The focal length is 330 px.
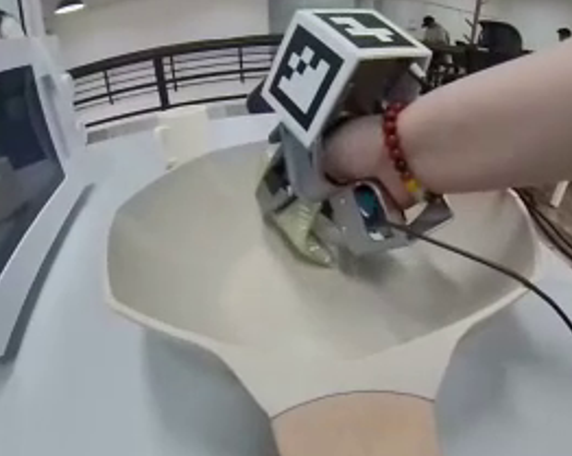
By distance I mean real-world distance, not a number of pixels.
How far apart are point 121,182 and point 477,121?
538mm

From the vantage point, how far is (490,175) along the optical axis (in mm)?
172

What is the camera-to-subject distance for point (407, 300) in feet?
0.836

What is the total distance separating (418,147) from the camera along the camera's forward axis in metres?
0.189

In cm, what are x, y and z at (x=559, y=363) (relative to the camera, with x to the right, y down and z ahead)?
(21.0, 9.4, 18.3)

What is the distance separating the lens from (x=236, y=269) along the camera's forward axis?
30.5 centimetres

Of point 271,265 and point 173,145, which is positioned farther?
point 173,145

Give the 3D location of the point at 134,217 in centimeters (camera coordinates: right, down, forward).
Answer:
(-12.1, -1.2, 26.6)

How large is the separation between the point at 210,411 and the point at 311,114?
19.5 cm

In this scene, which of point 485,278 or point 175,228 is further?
point 175,228

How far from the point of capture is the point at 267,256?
0.319 metres

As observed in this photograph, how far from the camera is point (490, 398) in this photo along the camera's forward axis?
169 mm

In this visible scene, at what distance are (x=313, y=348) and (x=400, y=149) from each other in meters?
0.147

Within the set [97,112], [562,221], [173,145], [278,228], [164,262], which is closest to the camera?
[164,262]

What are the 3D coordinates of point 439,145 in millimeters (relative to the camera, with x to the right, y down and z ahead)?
(86, -51, 181)

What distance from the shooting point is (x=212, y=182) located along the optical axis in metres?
0.328

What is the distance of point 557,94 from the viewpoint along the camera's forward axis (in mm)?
132

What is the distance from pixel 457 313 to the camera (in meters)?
0.224

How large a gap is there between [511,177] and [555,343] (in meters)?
0.155

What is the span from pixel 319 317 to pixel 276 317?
1.37 inches

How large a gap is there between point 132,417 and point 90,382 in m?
0.053

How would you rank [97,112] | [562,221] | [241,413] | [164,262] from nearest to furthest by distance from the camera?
[241,413] < [164,262] < [562,221] < [97,112]

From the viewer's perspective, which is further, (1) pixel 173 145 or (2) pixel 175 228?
(1) pixel 173 145
